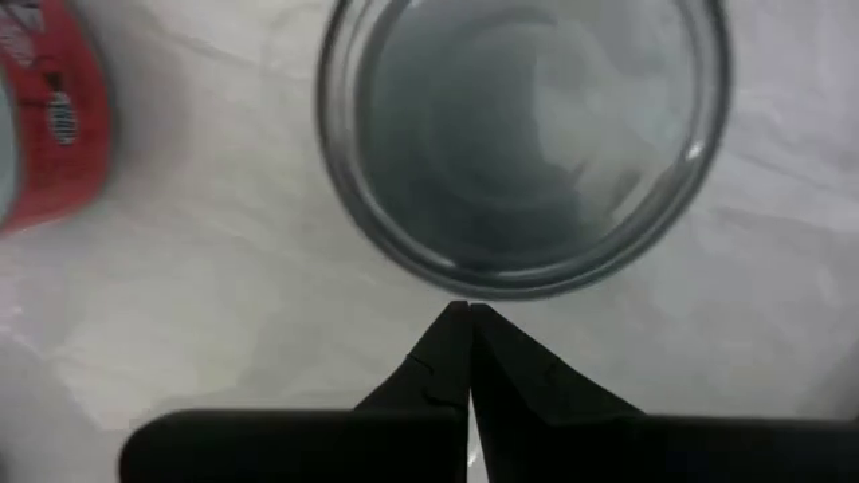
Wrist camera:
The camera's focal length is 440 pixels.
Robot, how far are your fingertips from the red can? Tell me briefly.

Distance from the claw tips to the red can is estimated at 4.6 in.

